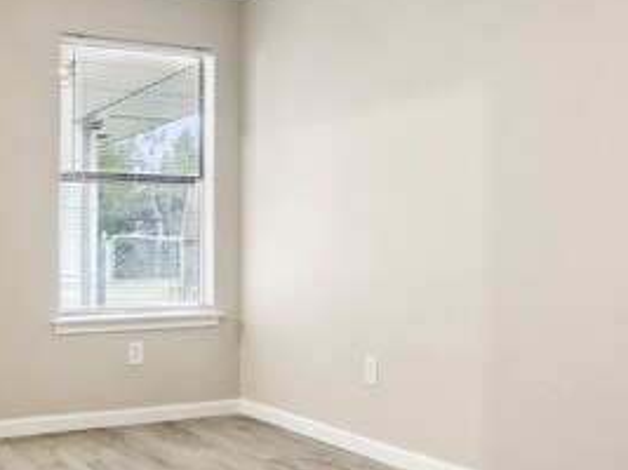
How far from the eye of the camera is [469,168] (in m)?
3.45

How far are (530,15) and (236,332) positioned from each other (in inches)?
94.9

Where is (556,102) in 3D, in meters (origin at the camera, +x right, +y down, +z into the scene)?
(0.80, -0.45, 3.12)

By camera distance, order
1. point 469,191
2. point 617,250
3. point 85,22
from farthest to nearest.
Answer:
point 85,22
point 469,191
point 617,250

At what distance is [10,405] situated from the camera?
4.13 m

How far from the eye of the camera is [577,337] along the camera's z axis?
3030 millimetres

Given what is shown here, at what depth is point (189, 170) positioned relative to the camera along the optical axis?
479 centimetres

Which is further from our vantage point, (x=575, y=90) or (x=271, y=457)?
(x=271, y=457)

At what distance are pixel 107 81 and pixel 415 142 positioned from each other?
178 cm

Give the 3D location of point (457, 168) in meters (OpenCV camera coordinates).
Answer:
(0.54, -0.26, 3.50)

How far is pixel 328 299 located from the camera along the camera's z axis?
419 cm

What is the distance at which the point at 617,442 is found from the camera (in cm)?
289

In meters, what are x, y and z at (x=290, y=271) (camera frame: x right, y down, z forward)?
(-0.13, 0.19, 4.47)

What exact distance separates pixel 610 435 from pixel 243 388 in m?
2.36

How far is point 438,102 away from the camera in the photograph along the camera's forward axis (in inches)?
142

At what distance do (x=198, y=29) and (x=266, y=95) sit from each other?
550 mm

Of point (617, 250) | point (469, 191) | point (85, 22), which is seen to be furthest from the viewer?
point (85, 22)

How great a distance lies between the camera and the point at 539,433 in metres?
3.15

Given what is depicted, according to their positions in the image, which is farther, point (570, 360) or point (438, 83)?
point (438, 83)

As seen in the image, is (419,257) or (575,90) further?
(419,257)

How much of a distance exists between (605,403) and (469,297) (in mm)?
678

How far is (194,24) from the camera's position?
15.6 feet

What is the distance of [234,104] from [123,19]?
772 mm
